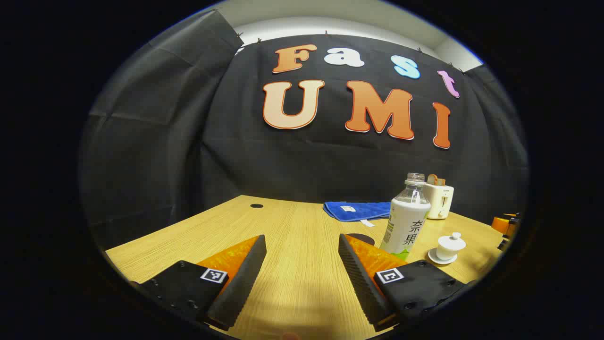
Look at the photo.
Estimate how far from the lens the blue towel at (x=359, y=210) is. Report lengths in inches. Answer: It's about 23.1 in away.
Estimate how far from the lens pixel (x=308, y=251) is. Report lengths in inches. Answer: It's about 12.0 in away.
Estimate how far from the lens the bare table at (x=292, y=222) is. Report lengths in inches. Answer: It's about 18.7 in away.
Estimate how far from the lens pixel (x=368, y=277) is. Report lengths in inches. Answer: It's about 2.7 in away.
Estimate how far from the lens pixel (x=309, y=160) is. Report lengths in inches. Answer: It's about 27.4 in away.
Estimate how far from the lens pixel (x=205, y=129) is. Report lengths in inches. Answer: It's about 26.7 in away.
